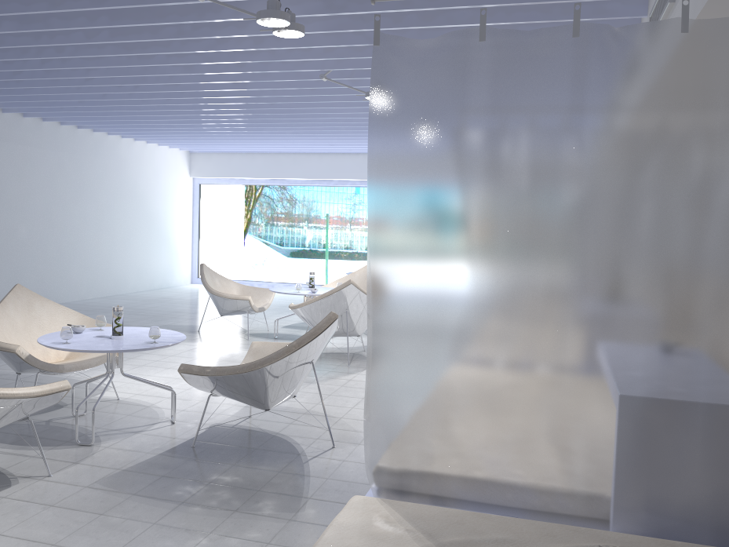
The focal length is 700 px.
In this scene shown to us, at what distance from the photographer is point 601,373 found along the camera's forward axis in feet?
7.00

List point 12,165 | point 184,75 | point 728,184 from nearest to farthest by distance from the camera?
point 728,184 → point 184,75 → point 12,165

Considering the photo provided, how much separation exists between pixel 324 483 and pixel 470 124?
1.94 meters

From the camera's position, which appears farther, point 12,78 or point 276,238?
point 276,238

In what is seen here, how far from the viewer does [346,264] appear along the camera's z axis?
552 inches

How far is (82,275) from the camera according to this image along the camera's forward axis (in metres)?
10.0

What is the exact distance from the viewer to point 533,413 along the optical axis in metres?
2.19

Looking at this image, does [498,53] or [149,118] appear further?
[149,118]

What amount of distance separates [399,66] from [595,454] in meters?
1.35

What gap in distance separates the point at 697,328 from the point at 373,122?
116 centimetres

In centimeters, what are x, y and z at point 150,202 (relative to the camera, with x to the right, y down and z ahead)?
(-361, -119, 1164)

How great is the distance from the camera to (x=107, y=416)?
14.1ft

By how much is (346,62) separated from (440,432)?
3883 mm

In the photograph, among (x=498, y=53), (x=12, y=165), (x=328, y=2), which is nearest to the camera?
(x=498, y=53)

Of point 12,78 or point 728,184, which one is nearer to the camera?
point 728,184

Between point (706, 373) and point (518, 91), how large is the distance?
3.29 feet

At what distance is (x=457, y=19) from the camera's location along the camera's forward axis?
4.18 m

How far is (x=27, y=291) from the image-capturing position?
4.75 m

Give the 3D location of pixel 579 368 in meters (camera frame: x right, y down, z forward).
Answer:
(0.66, 0.29, 2.15)

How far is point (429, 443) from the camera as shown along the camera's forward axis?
7.42 ft

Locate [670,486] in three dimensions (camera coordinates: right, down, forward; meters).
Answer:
(0.91, 0.63, 2.09)

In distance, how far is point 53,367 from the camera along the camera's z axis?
422 cm

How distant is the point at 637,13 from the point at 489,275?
2.54 meters
